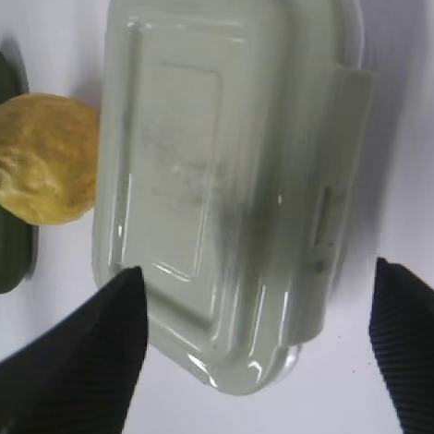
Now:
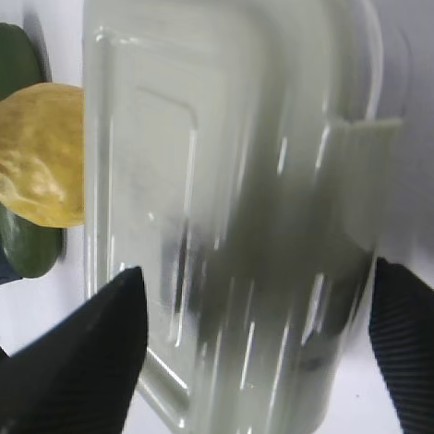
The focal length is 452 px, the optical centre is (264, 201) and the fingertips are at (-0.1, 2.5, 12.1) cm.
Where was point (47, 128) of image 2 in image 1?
[44, 128]
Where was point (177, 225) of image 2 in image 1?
[203, 170]
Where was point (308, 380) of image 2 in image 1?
[316, 281]
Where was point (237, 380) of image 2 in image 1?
[257, 291]
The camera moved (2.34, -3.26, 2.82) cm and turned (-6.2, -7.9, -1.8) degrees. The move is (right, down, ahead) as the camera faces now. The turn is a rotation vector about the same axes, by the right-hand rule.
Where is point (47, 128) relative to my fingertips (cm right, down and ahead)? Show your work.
Match in image 1: (44, 128)
Lens distortion: small
With the camera's turn undone = (44, 128) rotated by (6.2, 7.9, 1.8) degrees = (116, 76)
Parallax in x = 116 - 47 = 69 px
Pixels from centre = 116 - 264 = -148 px
Depth = (focal length * move right - pixels from centre * move ahead) / parallax = (452 * 2.34 - (-148) * 2.82) / 69 = (1057.68 - (-417.36)) / 69 = 1475.04 / 69 = 21.4 cm
Right of the camera = (x - centre x) * depth / focal length = (47 - 264) * 21.4 / 452 = -10.3 cm
Down from the camera = (y - centre y) * depth / focal length = (128 - 201) * 21.4 / 452 = -3.5 cm
Offset = (right, down, depth) - fingertips = (-10.3, -3.5, 21.4) - (-0.1, 2.5, 12.1) = (-10.2, -6.0, 9.3) cm
Would closing now pinch that exact spot? no
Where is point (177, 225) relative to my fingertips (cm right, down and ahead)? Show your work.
Match in image 1: (203, 170)
Lens distortion: small
With the camera's turn undone = (203, 170) rotated by (6.2, 7.9, 1.8) degrees = (267, 120)
Parallax in y = 120 - 225 = -105 px
Pixels from centre = 120 - 201 = -81 px
Depth = (focal length * move down - pixels from centre * move ahead) / parallax = (452 * (-3.26) - (-81) * 2.82) / (-105) = (-1473.52 - (-228.42)) / (-105) = -1245.1 / (-105) = 11.9 cm
Right of the camera = (x - centre x) * depth / focal length = (177 - 264) * 11.9 / 452 = -2.3 cm
Down from the camera = (y - centre y) * depth / focal length = (225 - 201) * 11.9 / 452 = 0.6 cm
Offset = (right, down, depth) - fingertips = (-2.3, 0.6, 11.9) - (-0.1, 2.5, 12.1) = (-2.2, -1.9, -0.2) cm
Would closing now pinch that exact spot? no
